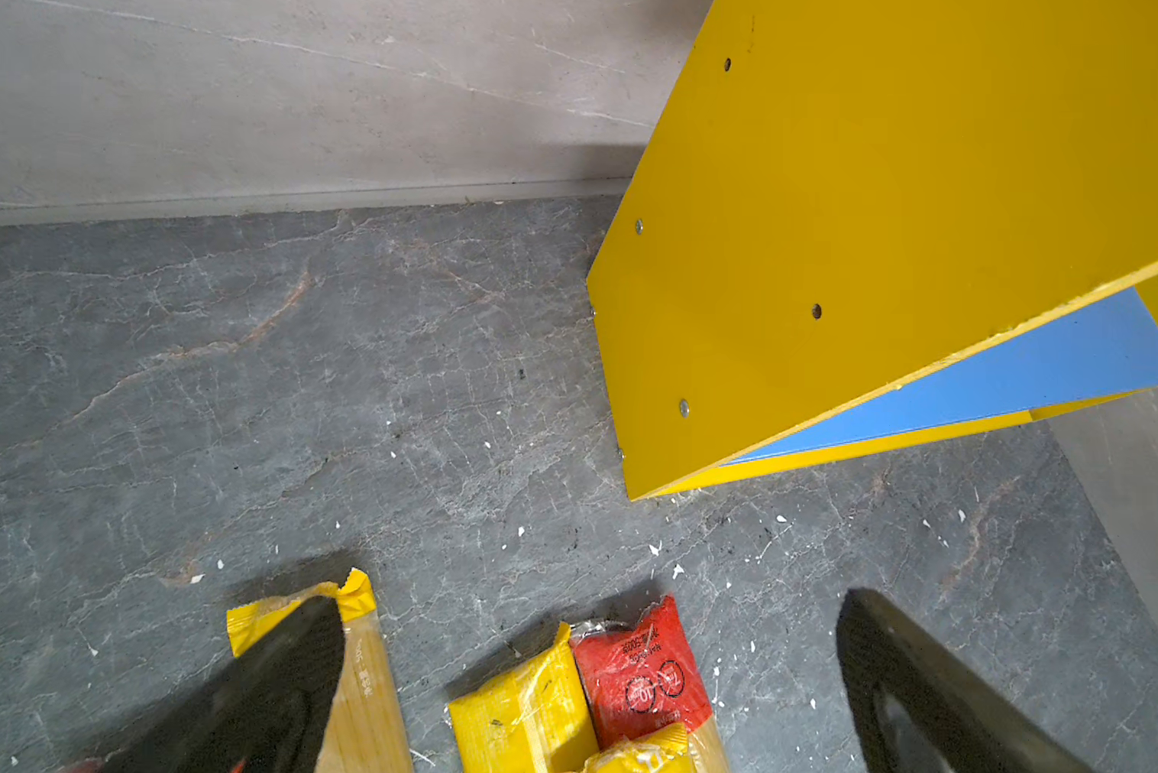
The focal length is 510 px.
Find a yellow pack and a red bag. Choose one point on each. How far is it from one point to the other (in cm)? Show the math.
Yellow pack: pixel (520, 725), depth ≈ 33.2 cm
Red bag: pixel (637, 667), depth ≈ 35.9 cm
Difference in the image plane ≈ 8.0 cm
Depth difference = 35.9 − 33.2 = 2.7 cm
Straight-line distance = √(difference in the image plane² + depth difference²) = √(8.0² + 2.7²) = 8.4 cm
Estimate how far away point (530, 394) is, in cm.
44.8
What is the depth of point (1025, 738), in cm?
6.1
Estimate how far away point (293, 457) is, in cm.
38.2
